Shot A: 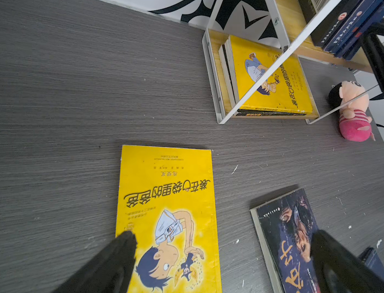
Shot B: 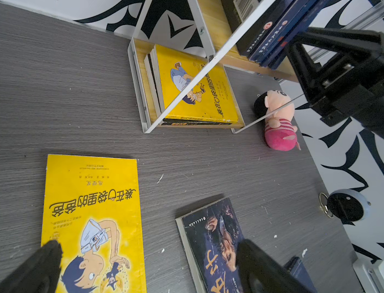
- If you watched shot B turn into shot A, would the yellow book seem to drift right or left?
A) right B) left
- A
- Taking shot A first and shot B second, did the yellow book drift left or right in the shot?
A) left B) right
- A
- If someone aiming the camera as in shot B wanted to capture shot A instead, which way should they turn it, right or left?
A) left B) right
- A
